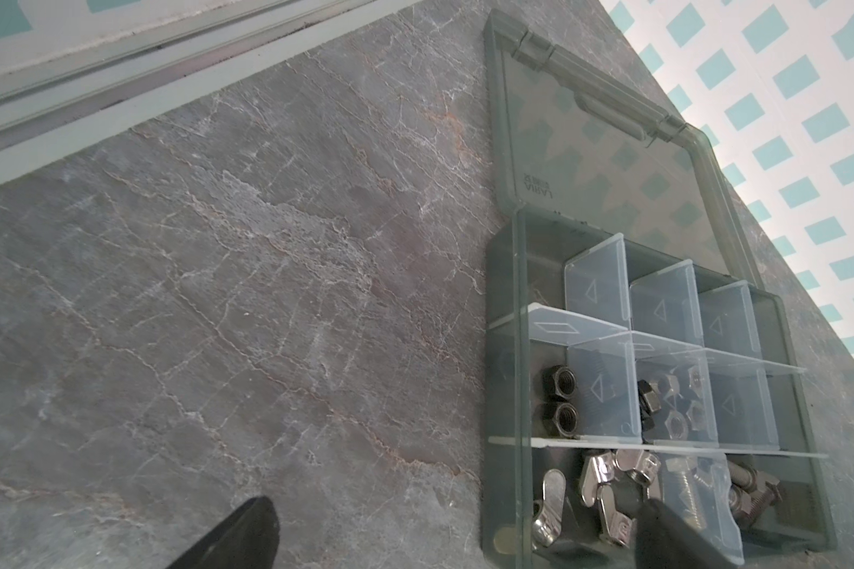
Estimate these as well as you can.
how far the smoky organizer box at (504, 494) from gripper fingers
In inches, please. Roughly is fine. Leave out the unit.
4
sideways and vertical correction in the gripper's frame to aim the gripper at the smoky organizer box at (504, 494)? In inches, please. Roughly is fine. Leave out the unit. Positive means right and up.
[1, -3]
